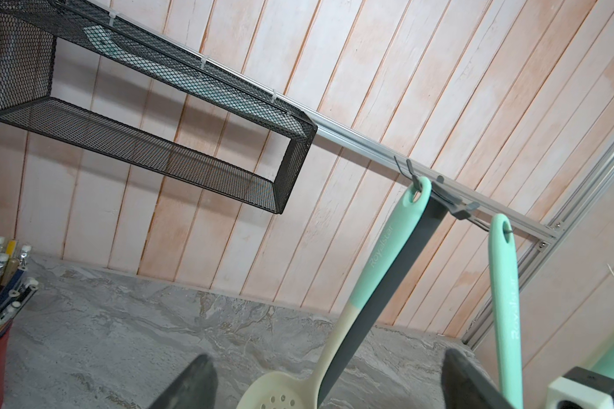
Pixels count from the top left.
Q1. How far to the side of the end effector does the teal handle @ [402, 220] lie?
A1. 5.0 centimeters to the right

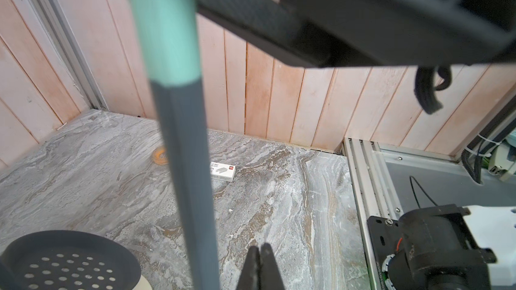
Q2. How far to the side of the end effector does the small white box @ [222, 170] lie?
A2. 8.5 centimeters to the left

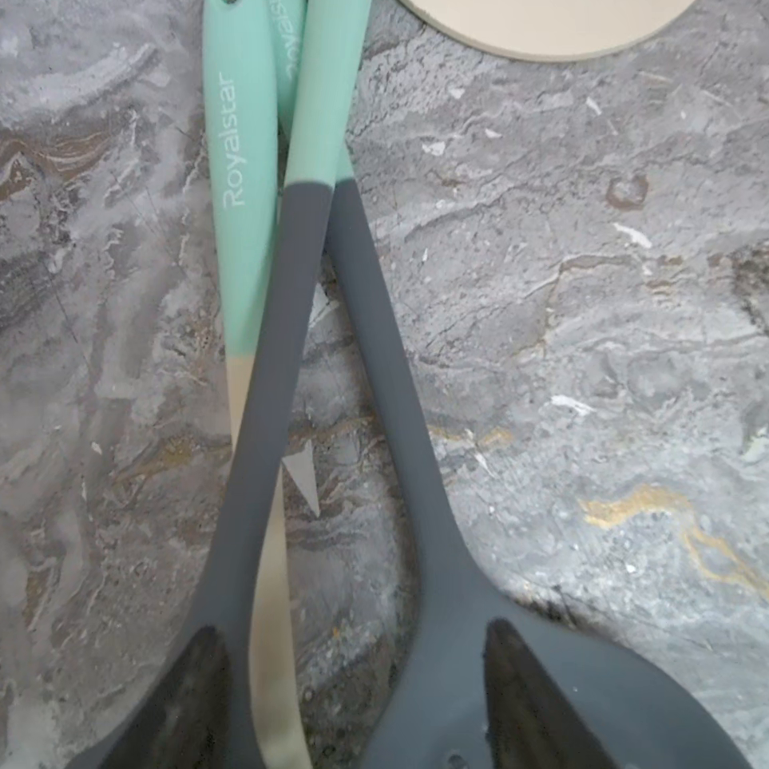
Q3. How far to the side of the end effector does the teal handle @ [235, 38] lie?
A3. 3.3 centimeters to the left

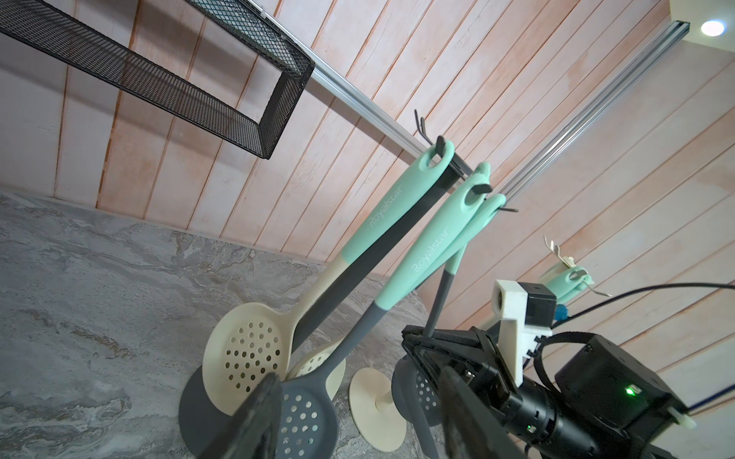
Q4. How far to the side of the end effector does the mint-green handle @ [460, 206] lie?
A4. 6.1 centimeters to the right

